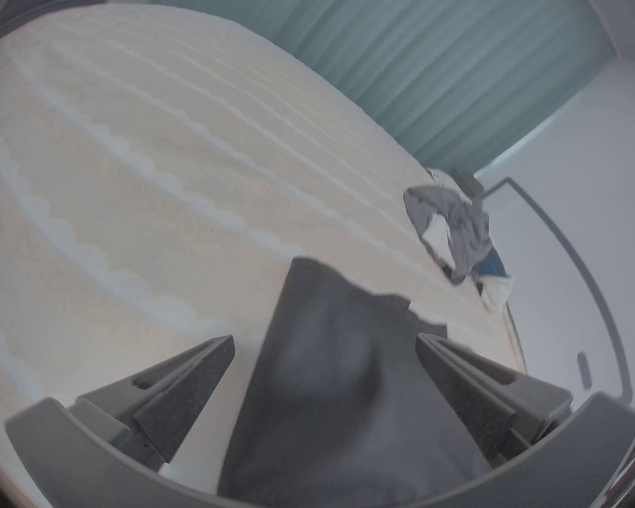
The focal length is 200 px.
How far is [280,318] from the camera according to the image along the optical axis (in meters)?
0.116

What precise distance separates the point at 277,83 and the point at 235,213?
40.8cm

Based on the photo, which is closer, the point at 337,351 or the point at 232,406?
the point at 232,406

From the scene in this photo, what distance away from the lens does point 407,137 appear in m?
1.243

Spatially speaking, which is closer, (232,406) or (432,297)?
(232,406)

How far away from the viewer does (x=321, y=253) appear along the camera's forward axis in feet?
0.597

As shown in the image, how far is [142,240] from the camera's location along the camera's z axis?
9.6cm

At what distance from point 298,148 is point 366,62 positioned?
4.373 ft

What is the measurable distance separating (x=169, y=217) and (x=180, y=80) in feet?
0.750

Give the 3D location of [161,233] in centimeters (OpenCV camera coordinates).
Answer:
(-9.8, -1.1, 10.5)

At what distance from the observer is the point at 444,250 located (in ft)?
1.139

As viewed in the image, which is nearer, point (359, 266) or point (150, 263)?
point (150, 263)

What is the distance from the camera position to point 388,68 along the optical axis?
0.932 metres

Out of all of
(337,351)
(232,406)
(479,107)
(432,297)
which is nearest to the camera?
(232,406)

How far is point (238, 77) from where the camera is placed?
0.266 m

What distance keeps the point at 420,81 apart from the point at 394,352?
5.173 ft

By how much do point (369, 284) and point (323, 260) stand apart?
0.195 ft

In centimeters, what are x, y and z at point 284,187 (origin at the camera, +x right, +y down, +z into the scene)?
(-3.4, -6.8, 19.6)

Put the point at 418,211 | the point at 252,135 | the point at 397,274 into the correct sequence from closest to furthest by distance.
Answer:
the point at 252,135 < the point at 397,274 < the point at 418,211

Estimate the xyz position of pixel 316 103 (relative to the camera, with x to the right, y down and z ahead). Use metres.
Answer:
(-0.005, -0.397, 0.440)

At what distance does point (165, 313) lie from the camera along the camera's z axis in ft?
0.294

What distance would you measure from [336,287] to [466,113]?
5.505 feet

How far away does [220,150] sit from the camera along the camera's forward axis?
0.165 m
